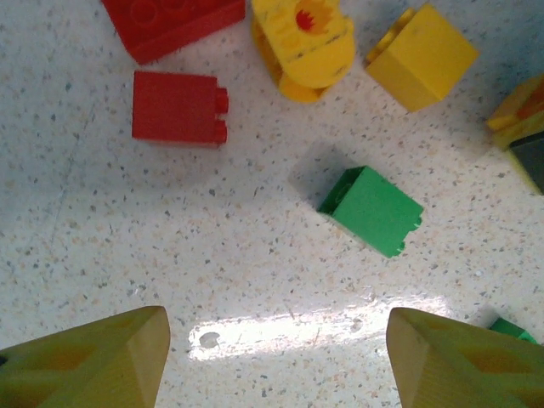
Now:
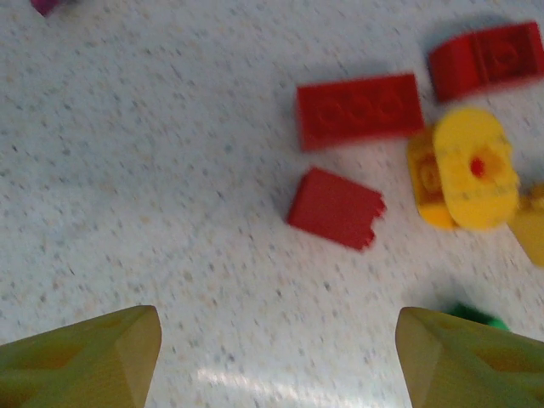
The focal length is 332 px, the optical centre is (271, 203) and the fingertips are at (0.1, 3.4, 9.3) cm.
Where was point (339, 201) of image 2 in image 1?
[175, 98]
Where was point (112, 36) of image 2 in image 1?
out of view
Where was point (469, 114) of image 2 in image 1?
out of view
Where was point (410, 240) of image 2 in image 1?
[281, 123]
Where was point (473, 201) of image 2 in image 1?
[309, 56]
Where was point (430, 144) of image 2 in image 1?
[252, 10]
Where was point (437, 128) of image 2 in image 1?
out of view
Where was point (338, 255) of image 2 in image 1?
[214, 159]
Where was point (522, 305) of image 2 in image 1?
[407, 153]
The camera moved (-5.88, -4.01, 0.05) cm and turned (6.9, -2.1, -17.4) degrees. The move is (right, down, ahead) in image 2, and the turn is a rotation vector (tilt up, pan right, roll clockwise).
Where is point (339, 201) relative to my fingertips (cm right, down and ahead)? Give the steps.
Same point in image 1: (175, 98)
Lens distortion: small
Without the rotation = (175, 98) rotated by (-6.9, 2.1, 17.4) degrees = (219, 120)
Shift in x = 219 - 339 = -120 px
Pixels from centre = 219 - 271 = -52 px
Depth = (focal length * move right - pixels from centre * move ahead) / shift = (332 * (-5.88) - (-52) * 0.05) / (-120) = (-1952.16 - (-2.6)) / (-120) = -1949.56 / (-120) = 16.2 cm
Right of the camera = (x - centre x) * depth / focal length = (339 - 271) * 16.2 / 332 = 3.3 cm
Down from the camera = (y - centre y) * depth / focal length = (201 - 203) * 16.2 / 332 = -0.1 cm
Offset = (right, down, depth) - fingertips = (3.3, -0.1, 16.2) - (0.1, 3.4, 9.3) = (3.2, -3.5, 6.9) cm
If I closed now, would that point be between the fingertips? no
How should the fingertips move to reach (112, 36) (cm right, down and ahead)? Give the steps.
Same point in image 1: out of view, so can't triangulate
Depth by eye: about 19.0 cm
Right of the camera: about -9.2 cm
Down from the camera: about -9.7 cm
Offset = (right, down, depth) - fingertips = (-9.2, -9.7, 19.0) - (0.1, 3.4, 9.3) = (-9.3, -13.1, 9.7) cm
If I closed now, would that point be between the fingertips? no
